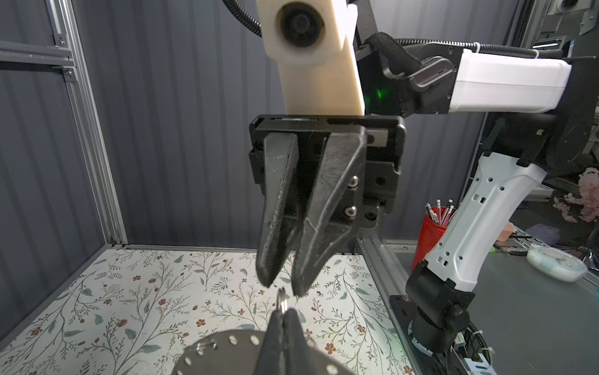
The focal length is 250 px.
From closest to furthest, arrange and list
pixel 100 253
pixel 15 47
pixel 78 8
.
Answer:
pixel 15 47
pixel 78 8
pixel 100 253

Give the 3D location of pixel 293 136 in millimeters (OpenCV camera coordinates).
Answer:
(-4, -29, 149)

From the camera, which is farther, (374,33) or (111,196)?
(111,196)

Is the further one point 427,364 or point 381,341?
point 381,341

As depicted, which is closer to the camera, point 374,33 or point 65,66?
point 374,33

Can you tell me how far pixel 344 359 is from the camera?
437 millimetres

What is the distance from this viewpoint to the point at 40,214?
0.483 m

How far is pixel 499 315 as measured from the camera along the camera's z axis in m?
0.551

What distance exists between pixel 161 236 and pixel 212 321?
0.362m

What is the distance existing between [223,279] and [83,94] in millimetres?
530

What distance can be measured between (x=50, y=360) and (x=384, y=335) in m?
0.585

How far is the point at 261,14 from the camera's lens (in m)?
0.108

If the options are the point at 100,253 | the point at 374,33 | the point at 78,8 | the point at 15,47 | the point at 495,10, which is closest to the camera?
the point at 374,33

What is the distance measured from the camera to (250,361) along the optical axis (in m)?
0.113

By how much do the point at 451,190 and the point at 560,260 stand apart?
291 mm

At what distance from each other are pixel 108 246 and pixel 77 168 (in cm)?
22.3

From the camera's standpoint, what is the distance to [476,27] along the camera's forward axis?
57.9 cm

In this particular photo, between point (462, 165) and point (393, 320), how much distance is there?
1.433ft

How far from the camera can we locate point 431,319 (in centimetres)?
44.2

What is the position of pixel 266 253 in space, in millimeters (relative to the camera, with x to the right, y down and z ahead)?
(-16, 29, 115)

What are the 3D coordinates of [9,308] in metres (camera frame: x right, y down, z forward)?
(-0.553, 0.214, 0.432)

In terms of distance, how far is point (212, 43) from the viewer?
54.2cm

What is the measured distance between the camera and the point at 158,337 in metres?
0.437
